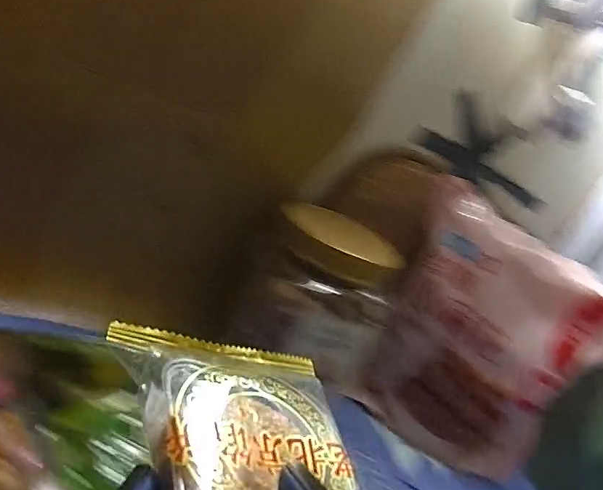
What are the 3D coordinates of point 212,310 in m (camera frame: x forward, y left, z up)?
(0.445, 0.074, -0.055)

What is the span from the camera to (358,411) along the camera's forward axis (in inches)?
18.38

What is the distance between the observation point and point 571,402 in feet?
1.991

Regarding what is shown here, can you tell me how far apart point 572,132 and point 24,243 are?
45.2 cm

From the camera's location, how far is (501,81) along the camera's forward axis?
17.73 inches

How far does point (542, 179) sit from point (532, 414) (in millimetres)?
260

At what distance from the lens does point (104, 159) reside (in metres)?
0.327

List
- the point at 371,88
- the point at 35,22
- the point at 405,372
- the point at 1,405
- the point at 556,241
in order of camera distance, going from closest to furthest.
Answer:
the point at 1,405, the point at 35,22, the point at 371,88, the point at 405,372, the point at 556,241

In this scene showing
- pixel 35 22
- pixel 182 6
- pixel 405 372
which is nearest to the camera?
pixel 35 22

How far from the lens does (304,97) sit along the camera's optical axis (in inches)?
14.37

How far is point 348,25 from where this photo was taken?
1.126ft

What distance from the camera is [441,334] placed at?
18.12 inches

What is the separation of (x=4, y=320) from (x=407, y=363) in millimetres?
340

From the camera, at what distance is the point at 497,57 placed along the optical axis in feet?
1.418

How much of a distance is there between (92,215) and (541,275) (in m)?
0.370

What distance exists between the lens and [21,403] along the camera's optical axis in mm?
193

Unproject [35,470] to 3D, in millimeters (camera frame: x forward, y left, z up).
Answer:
(169, 98, -81)

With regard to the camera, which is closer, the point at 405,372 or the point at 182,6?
the point at 182,6

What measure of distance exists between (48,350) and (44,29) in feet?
0.580

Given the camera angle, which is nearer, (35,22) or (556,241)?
(35,22)

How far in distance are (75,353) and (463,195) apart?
0.351 m

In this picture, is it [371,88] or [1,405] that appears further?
[371,88]

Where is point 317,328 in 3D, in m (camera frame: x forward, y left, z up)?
(0.366, -0.011, -0.056)
